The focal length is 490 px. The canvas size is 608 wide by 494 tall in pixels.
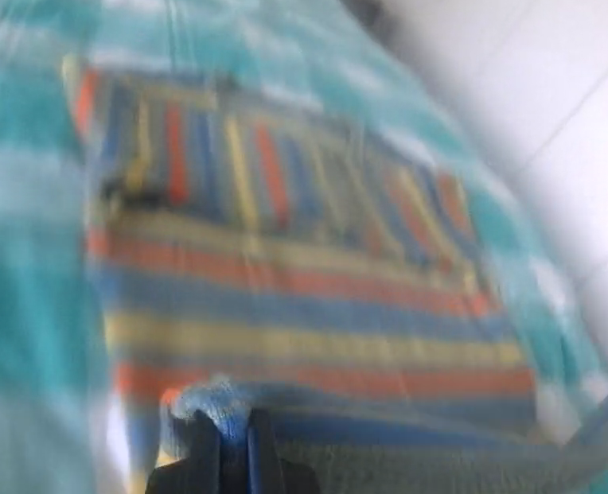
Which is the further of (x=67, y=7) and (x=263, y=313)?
(x=67, y=7)

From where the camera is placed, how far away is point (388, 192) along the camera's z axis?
1.618 ft

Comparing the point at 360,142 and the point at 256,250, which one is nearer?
the point at 256,250

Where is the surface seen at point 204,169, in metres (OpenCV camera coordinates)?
(-0.072, -0.058, 0.356)

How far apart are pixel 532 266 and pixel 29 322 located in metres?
0.564

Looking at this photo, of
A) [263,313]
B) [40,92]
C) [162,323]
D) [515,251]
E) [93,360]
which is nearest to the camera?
[93,360]

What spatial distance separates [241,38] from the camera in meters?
0.557

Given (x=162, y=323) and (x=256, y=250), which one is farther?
(x=256, y=250)

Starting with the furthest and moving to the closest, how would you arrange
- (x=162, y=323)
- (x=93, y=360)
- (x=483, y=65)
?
1. (x=483, y=65)
2. (x=162, y=323)
3. (x=93, y=360)

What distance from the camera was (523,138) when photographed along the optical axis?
1400mm

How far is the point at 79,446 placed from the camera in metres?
0.180

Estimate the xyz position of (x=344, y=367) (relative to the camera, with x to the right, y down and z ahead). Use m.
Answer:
(0.025, 0.072, 0.292)

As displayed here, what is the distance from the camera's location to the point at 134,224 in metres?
0.279

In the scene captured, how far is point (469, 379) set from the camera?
1.166ft

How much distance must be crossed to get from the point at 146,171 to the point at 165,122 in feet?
0.237

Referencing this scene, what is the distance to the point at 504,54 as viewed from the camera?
1.480 metres

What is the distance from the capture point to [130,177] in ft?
0.993

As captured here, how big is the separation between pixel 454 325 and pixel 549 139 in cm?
117.8

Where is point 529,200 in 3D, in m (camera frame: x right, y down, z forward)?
(0.678, -0.151, 1.361)

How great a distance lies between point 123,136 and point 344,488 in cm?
28.2

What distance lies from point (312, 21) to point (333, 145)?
45.3 cm

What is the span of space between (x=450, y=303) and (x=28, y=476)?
1.150 feet

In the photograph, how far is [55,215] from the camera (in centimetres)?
25.5
